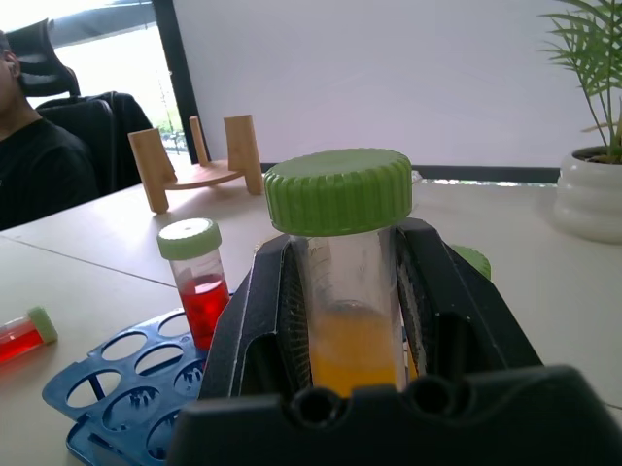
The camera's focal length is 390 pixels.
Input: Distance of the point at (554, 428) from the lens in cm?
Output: 5.0
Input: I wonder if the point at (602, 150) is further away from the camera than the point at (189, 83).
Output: no
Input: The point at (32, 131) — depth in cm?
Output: 94.7
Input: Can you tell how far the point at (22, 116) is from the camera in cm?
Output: 96.0
